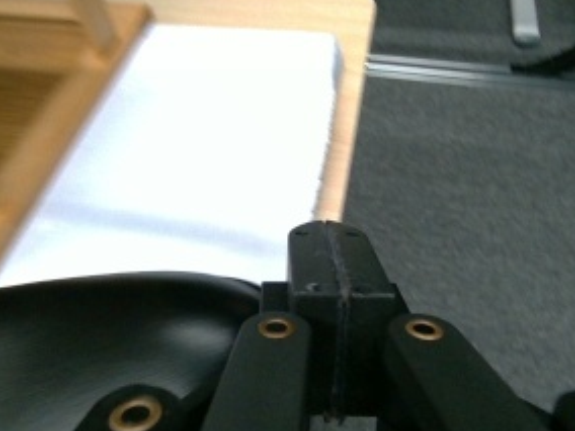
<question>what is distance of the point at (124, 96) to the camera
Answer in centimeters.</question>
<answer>23.7 cm.</answer>
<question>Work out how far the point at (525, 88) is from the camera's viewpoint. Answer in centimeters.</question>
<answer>Maybe 119.6 cm.</answer>
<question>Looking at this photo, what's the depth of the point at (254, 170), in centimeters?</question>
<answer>It's roughly 20.3 cm from the lens.</answer>
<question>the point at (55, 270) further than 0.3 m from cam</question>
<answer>Nope.</answer>
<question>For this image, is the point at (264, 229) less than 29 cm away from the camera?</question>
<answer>Yep.</answer>
